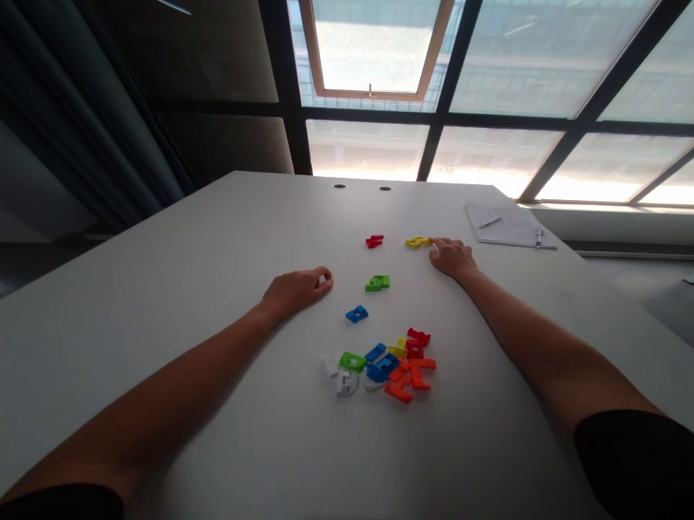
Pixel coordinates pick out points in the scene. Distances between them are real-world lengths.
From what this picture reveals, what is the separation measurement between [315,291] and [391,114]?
1.388 m

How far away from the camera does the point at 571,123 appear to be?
4.025ft

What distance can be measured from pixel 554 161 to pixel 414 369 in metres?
1.935

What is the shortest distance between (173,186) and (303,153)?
90.3 cm

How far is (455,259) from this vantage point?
18.74 inches

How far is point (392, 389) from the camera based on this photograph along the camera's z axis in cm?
30.0

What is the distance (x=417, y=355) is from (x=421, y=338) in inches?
1.40

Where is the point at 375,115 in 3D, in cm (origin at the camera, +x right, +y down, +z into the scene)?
(15.5, -103.2, 120.5)

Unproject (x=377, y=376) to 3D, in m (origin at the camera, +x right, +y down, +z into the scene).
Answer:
(0.043, 0.210, 0.304)

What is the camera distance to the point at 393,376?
0.312 metres

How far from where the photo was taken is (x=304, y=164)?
58.99 inches

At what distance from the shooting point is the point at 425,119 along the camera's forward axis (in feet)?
4.002

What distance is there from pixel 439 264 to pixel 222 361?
45.6 cm

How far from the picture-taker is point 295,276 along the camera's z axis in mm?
433

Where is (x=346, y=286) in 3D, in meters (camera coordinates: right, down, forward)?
(0.001, 0.075, 0.477)

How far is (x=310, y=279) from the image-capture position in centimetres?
43.3

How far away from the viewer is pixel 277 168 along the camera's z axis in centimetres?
156.0
